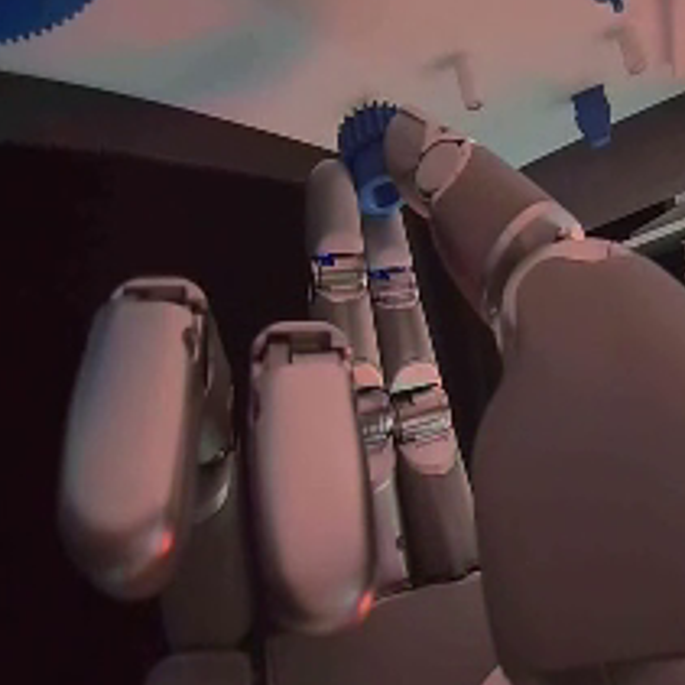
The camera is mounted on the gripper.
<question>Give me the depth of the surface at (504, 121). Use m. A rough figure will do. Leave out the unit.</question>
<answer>0.22</answer>
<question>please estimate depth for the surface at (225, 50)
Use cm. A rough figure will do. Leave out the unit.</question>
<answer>13</answer>
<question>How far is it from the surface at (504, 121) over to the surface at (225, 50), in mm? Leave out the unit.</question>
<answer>154</answer>
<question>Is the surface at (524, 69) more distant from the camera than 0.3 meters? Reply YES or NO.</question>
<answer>NO</answer>
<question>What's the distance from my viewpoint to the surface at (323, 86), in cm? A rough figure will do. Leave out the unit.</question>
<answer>16</answer>
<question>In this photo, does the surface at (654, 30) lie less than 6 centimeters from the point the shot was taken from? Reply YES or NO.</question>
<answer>NO</answer>
